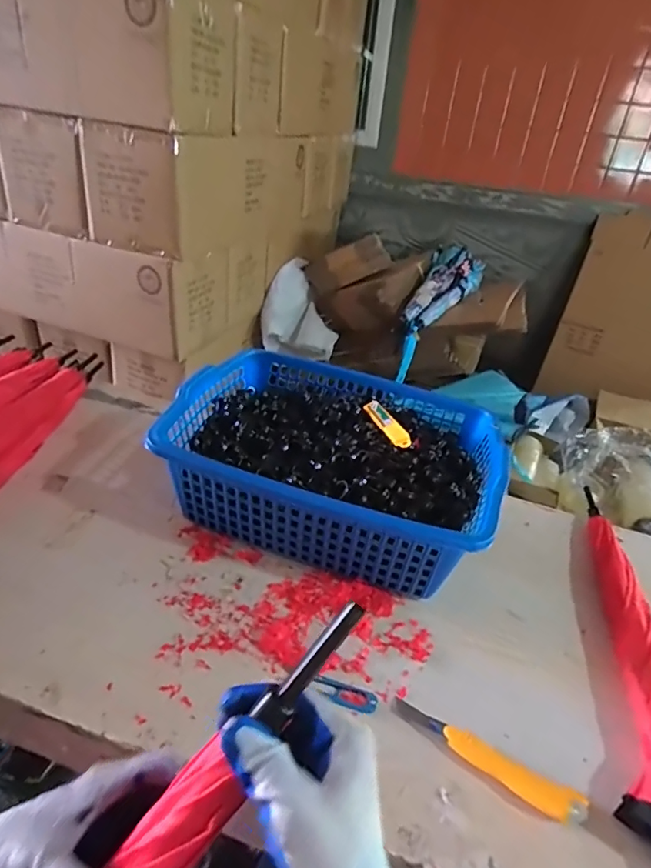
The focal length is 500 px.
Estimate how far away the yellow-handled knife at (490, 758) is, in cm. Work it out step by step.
Edge pixels: (397, 712), (586, 815)
True size across the view ≈ 23.1 cm
Size in pixels = sqrt((586 - 397)^2 + (815 - 712)^2) = 215 px
Depth = focal length * true size / size in pixels = 500 * 23.1 / 215 = 53.7 cm
